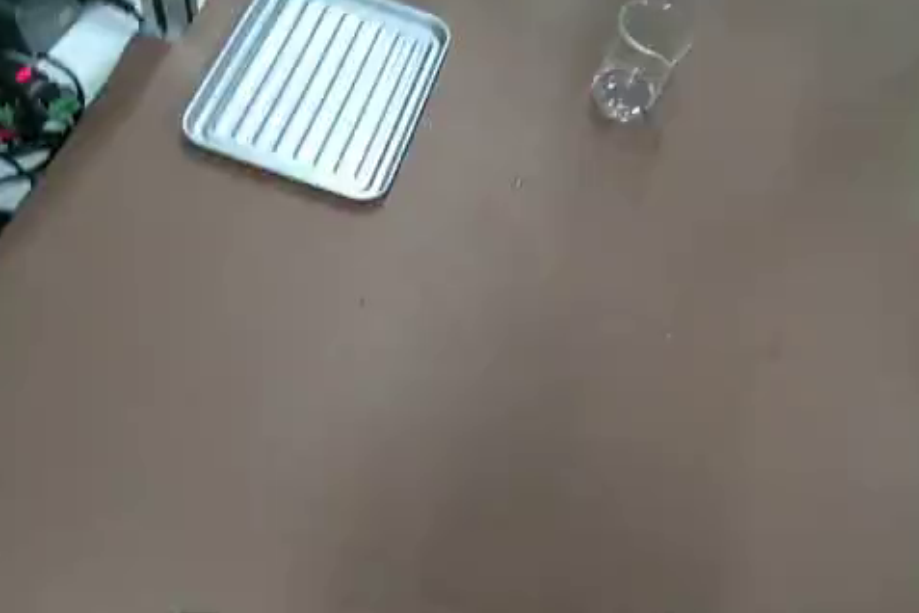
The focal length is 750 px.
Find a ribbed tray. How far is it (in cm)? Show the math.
Location: (313, 95)
Edges: (225, 46), (418, 120)
Size in pixels = √((418 - 225)² + (120 - 46)²) = 207 px
Physical size ≈ 20.1 cm
Distance from the camera = focal length × physical size / size in pixels = 750 × 20.1 / 207 = 72.8 cm
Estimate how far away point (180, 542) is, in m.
0.551
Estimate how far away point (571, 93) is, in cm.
80.7
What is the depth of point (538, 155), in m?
0.764
